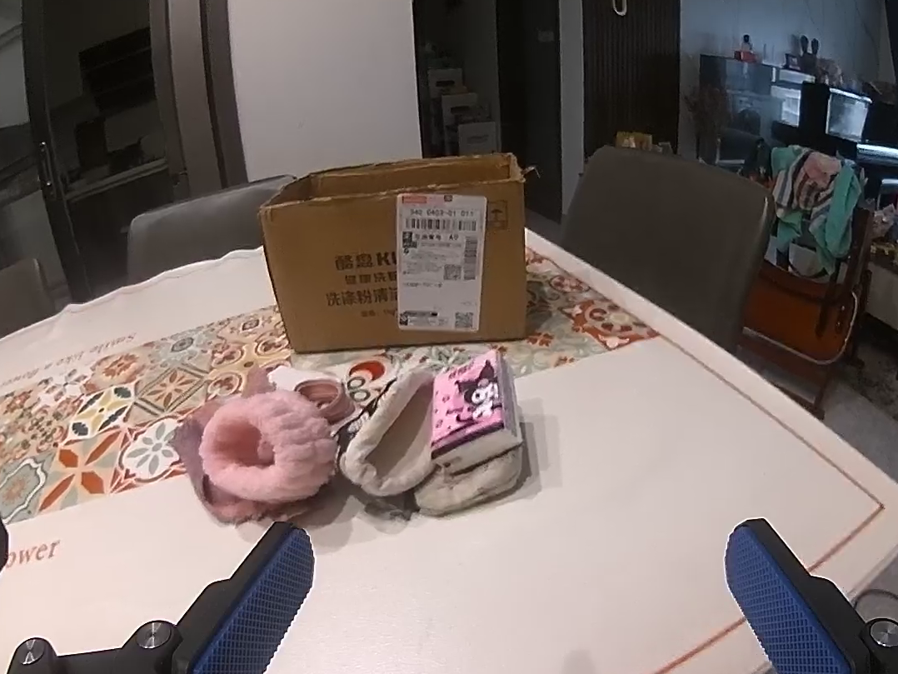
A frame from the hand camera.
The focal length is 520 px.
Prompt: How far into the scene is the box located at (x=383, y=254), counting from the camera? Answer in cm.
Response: The depth is 41.7cm.

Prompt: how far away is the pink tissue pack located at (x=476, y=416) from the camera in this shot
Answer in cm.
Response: I'd say 30.6cm.

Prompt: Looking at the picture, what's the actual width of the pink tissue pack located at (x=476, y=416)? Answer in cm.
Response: Probably around 5.4cm.

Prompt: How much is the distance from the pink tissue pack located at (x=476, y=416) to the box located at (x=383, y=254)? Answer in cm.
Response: Roughly 19.0cm in a straight line.

